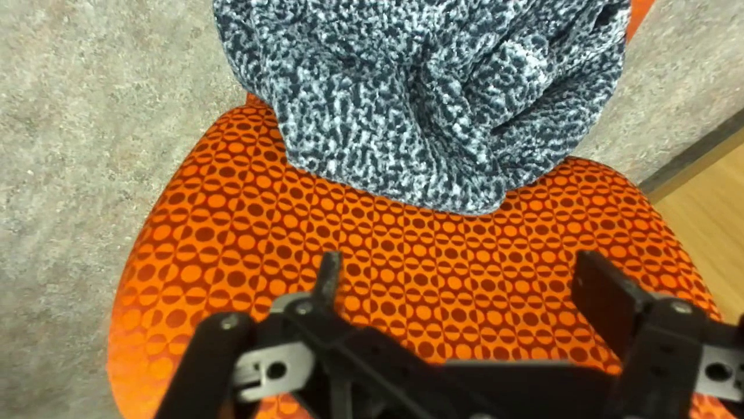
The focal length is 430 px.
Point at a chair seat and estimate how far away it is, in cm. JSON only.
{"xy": [455, 284], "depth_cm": 34.6}
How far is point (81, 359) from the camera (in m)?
1.829
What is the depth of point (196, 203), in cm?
32.0
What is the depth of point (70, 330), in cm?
171.1
